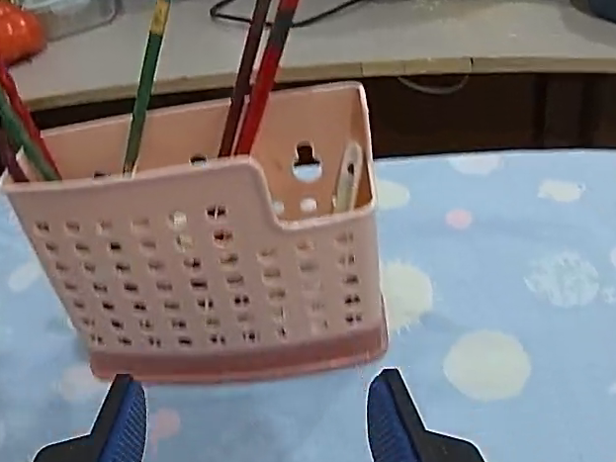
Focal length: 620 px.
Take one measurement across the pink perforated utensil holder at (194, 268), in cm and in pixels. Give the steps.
True size ≈ 15.9 cm
Edges: (178, 108), (220, 381)
Size in pixels = √((220 - 178)² + (381 - 108)²) = 276 px
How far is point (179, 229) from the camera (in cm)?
29.1
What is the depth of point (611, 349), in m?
0.314
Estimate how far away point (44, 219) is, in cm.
29.9
